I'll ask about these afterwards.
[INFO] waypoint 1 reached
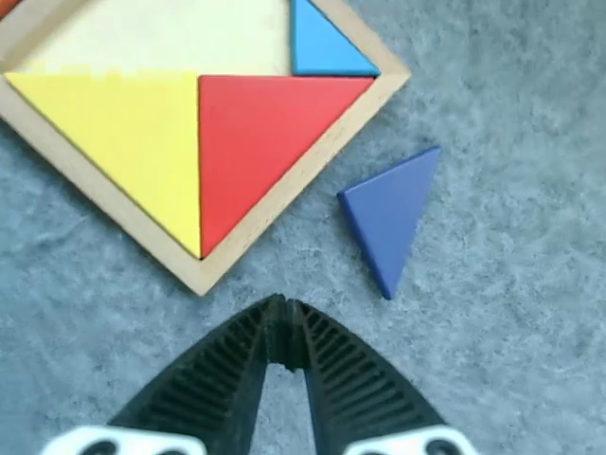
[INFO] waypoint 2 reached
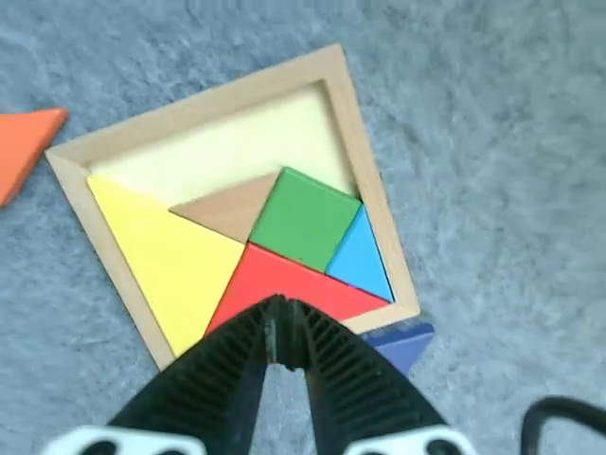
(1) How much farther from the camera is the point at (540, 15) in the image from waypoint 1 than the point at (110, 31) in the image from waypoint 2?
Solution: 0.029 m.
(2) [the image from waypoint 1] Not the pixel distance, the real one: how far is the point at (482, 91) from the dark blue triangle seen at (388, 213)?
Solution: 0.072 m.
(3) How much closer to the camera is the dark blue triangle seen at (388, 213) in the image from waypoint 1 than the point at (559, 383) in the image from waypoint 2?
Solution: 0.047 m.
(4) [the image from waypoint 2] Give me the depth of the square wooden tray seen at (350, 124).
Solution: 0.168 m.
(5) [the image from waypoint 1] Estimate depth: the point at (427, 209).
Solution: 0.181 m.
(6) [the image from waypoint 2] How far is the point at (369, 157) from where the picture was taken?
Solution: 0.173 m.
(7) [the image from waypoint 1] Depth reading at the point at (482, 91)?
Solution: 0.186 m.
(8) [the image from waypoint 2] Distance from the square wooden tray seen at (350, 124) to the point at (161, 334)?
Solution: 0.122 m.
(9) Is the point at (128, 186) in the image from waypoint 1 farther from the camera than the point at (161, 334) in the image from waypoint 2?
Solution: No.
